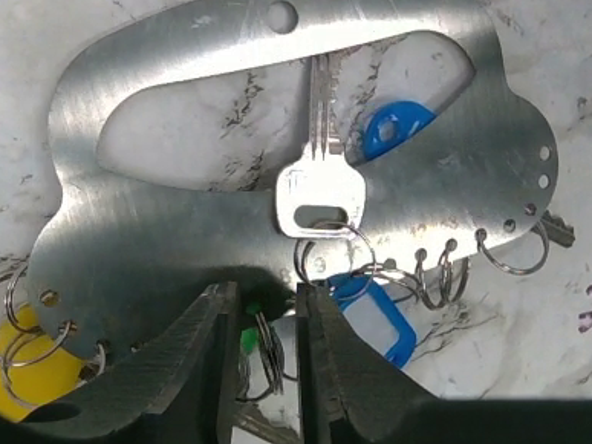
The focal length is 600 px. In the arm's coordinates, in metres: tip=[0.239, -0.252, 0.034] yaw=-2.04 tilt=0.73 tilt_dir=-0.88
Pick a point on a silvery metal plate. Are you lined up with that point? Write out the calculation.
Silvery metal plate: at (182, 231)
Where the gripper would land, going straight down: (253, 284)
Gap right in the image: about -0.018 m
Gap up in the image: about 0.016 m
Image right, in the arm's axes = (cos(yaw), sin(yaw)) = (cos(-2.04), sin(-2.04)) = (-0.452, -0.892)
Image up, in the arm's axes = (-sin(yaw), cos(yaw)) = (0.892, -0.452)
Move = gap right * image right + gap up * image up = -0.018 * (-0.452, -0.892) + 0.016 * (0.892, -0.452) = (0.022, 0.009) m
New position = tip + move = (0.239, -0.252) + (0.022, 0.009) = (0.261, -0.243) m
Length of the move = sqrt(0.022^2 + 0.009^2) = 0.024 m
Lined up (within 0.02 m)? 0.024 >= 0.02, so no
